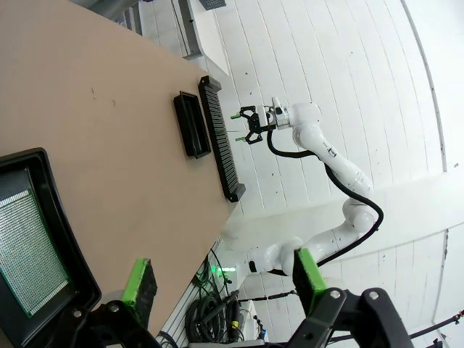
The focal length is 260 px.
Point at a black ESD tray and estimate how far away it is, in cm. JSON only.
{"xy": [196, 150], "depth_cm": 69.1}
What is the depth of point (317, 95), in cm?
196.7
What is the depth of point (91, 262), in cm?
30.2
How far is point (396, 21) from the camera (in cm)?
168.0
